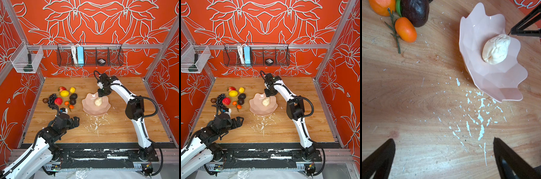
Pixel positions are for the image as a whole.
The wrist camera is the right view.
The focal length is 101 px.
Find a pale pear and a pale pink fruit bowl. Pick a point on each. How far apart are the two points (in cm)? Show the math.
Pale pear: pixel (495, 49), depth ≈ 26.9 cm
Pale pink fruit bowl: pixel (496, 91), depth ≈ 27.6 cm
Gap in the image plane ≈ 10.6 cm
Depth gap = 27.6 - 26.9 = 0.7 cm
Total distance = √(gap in the image plane² + depth gap²) = √(10.6² + 0.7²) = 10.6 cm
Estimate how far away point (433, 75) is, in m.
0.23
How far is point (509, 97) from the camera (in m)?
0.26
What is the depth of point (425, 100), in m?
0.21
